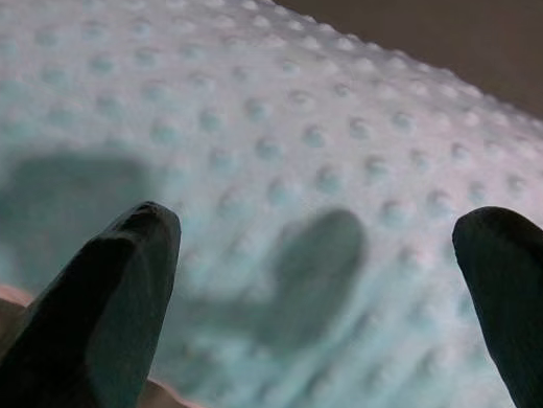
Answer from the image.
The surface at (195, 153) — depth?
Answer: About 0.132 m
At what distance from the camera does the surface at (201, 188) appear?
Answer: About 0.132 m
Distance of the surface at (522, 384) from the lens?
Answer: About 0.076 m
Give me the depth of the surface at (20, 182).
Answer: About 0.131 m
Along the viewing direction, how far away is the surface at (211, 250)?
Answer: About 0.136 m
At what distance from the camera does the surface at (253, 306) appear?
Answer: About 0.134 m
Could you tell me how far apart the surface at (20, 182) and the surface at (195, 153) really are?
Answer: About 0.054 m
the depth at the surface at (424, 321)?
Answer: About 0.126 m
